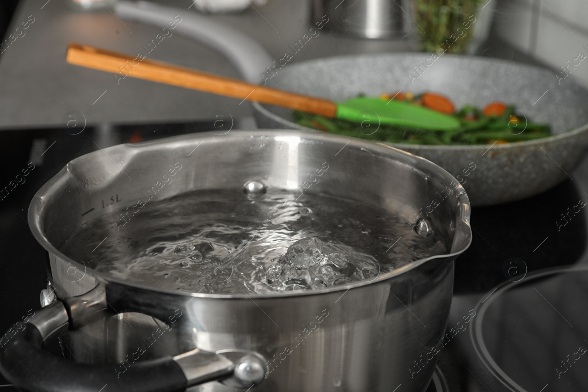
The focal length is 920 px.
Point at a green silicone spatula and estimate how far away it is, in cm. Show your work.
Position in the image: (260, 93)
Endpoints: (66, 57), (457, 125)
Apparent span = √((457 - 66)² + (125 - 57)²) = 397 px
Actual span ≈ 25.7 cm
Depth = focal length × actual span / apparent span = 920 × 25.7 / 397 = 59.6 cm
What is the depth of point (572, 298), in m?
0.515
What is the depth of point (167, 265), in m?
0.425
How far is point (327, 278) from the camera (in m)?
0.416
